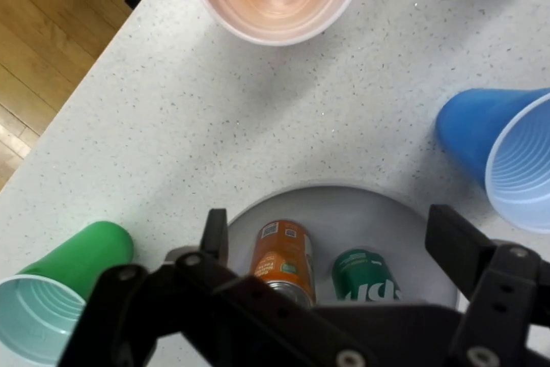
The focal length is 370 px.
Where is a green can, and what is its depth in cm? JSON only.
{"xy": [365, 274], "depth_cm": 33.6}
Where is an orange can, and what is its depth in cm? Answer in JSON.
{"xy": [282, 252], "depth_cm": 31.0}
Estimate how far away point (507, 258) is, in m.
0.11
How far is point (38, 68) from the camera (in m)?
1.26
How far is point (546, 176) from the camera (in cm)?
26.3
